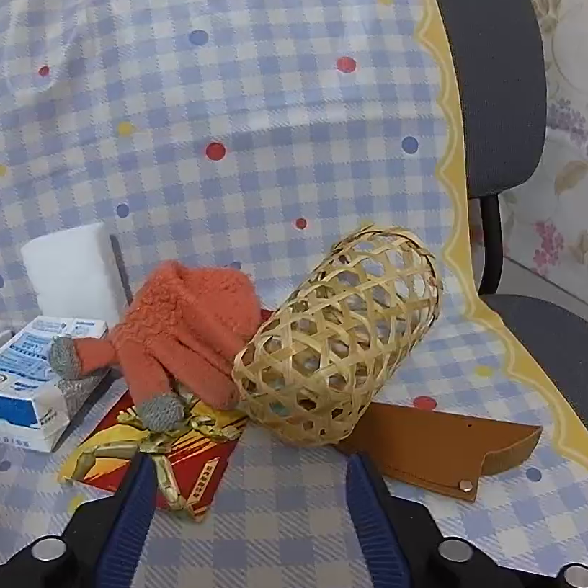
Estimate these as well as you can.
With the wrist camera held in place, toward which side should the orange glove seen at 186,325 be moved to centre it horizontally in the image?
Right

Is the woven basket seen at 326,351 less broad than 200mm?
Yes

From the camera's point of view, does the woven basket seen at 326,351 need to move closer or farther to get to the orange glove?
Farther

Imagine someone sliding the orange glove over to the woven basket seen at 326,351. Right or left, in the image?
Right

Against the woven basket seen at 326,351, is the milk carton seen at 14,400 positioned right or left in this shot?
Left

